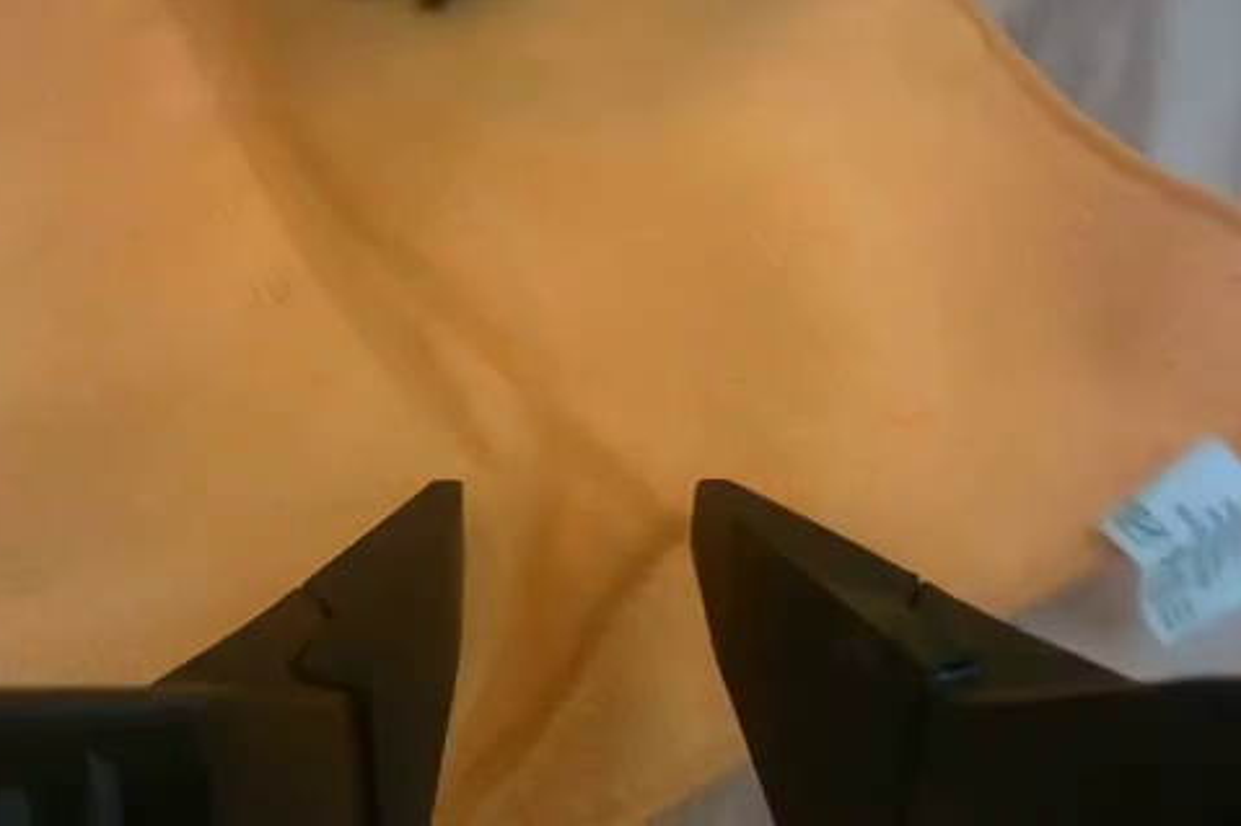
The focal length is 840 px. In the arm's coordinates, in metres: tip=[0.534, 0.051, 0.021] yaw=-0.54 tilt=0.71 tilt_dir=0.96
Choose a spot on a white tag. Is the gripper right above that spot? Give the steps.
White tag: pixel (1187, 529)
Where the gripper would land: (558, 530)
Error right in the image ≈ 0.104 m
Error up in the image ≈ 0.002 m
Image right, in the arm's axes = (cos(yaw), sin(yaw)) = (cos(-0.54), sin(-0.54)) = (0.858, -0.514)
Image up, in the arm's axes = (-sin(yaw), cos(yaw)) = (0.514, 0.858)
Move = error right × image right + error up × image up = 0.104 × (0.858, -0.514) + 0.002 × (0.514, 0.858) = (0.090, -0.052) m
New position = tip + move = (0.534, 0.051) + (0.090, -0.052) = (0.624, -0.001) m
Length of the move = √(0.090² + (-0.052)²) = 0.104 m
Lined up (within 0.02 m)? 0.104 ≥ 0.02, so no
